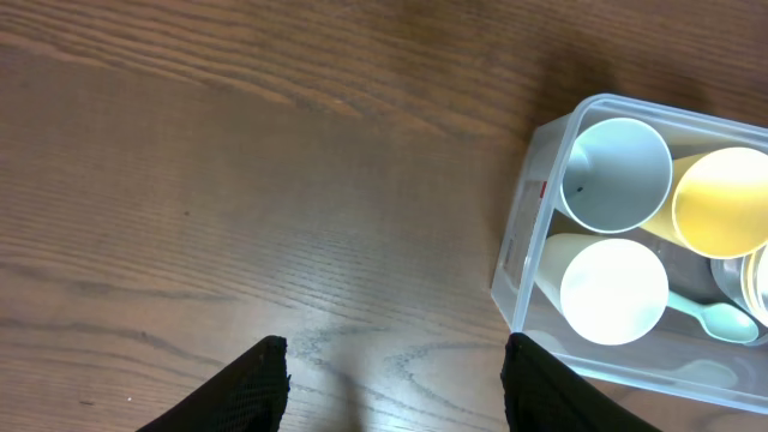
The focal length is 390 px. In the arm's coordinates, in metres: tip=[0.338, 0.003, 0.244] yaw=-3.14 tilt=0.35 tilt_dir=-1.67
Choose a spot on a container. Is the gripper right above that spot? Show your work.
Container: at (684, 360)
Spot straight below the gripper: (374, 222)
Error right in the picture ≈ 0.302 m
Error up in the picture ≈ -0.132 m
Picture right, in the arm's axes = (cos(yaw), sin(yaw)) = (cos(-3.14), sin(-3.14)) = (-1.000, -0.002)
Picture up, in the arm's axes = (-sin(yaw), cos(yaw)) = (0.002, -1.000)
Move = error right * picture right + error up * picture up = 0.302 * (-1.000, -0.002) + (-0.132) * (0.002, -1.000) = (-0.302, 0.131) m
Target = tip + move = (0.338, 0.003) + (-0.302, 0.131) = (0.036, 0.134) m
Distance to move = sqrt((-0.302)^2 + 0.131^2) = 0.329 m
Lined up (within 0.02 m)? 0.329 >= 0.02, so no
